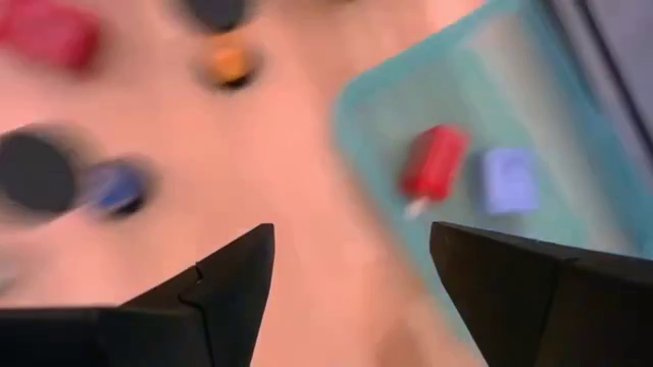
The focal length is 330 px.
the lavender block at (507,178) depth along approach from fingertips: 16.8 cm.
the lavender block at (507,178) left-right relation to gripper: Right.
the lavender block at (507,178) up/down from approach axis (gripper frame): Down 4.0 cm.
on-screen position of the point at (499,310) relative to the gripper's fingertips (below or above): Below.
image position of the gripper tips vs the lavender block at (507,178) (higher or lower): Lower.
